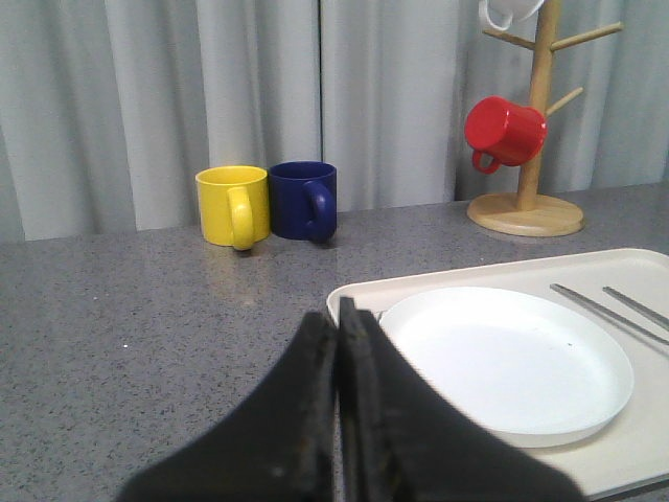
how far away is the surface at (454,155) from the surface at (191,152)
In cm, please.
37.2 centimeters

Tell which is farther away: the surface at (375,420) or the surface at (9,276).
The surface at (9,276)

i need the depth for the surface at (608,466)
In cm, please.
31.1 centimeters

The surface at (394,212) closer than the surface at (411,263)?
No

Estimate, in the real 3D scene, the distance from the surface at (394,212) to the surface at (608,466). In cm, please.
46.2 centimeters

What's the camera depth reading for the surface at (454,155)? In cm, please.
75.0 centimeters

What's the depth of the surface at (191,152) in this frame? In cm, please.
69.6 centimeters

